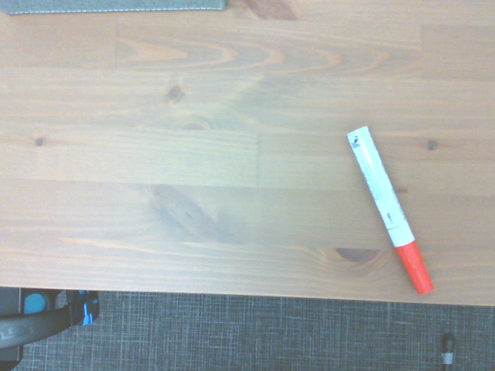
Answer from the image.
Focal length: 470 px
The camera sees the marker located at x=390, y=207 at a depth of 348 millimetres.
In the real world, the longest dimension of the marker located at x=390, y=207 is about 132 millimetres.
